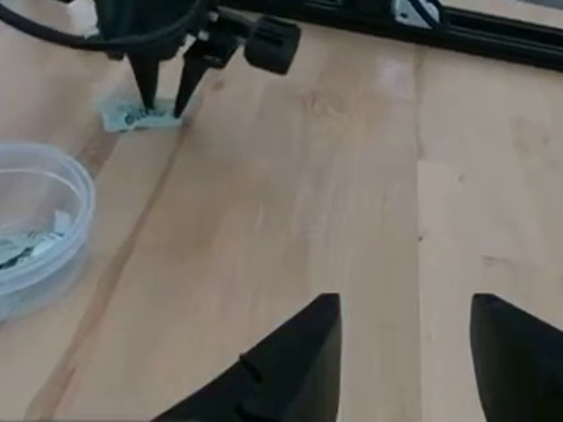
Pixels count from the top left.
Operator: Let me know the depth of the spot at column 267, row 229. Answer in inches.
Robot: 14.8 inches
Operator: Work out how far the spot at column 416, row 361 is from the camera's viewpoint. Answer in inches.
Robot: 12.1 inches
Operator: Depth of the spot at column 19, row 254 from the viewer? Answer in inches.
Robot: 13.1 inches
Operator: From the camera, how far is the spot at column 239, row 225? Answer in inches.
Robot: 14.8 inches
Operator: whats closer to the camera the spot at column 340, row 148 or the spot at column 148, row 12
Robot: the spot at column 148, row 12
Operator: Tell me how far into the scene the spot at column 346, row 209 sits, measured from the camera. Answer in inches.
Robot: 15.6 inches
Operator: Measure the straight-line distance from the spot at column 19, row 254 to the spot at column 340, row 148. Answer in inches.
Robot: 9.6 inches
